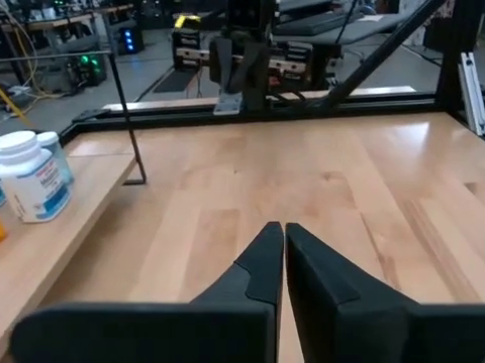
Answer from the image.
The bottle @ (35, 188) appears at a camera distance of 31 cm.
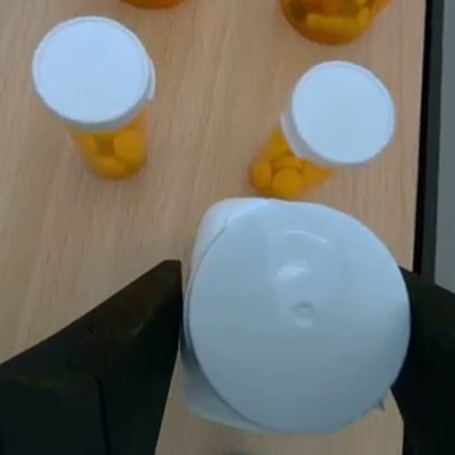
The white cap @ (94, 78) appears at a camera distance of 11 cm.
